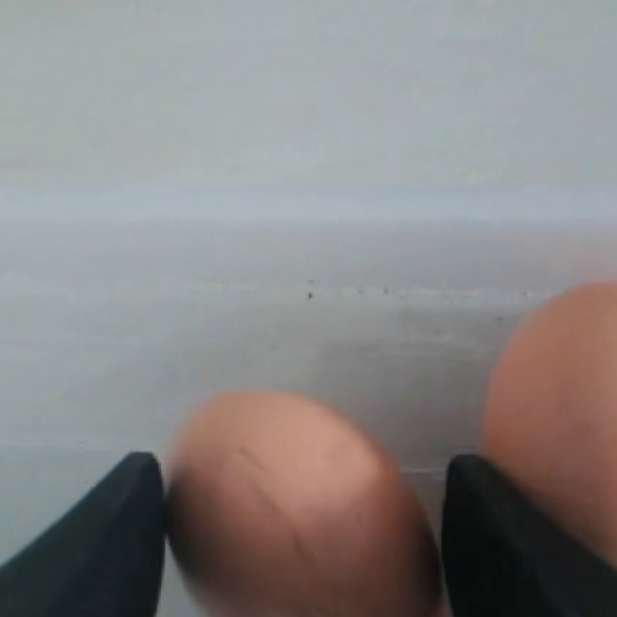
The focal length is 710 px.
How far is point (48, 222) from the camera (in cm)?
19.3
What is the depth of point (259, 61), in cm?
18.8
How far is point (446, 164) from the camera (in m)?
0.173
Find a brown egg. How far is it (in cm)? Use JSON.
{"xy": [304, 542], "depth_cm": 10.3}
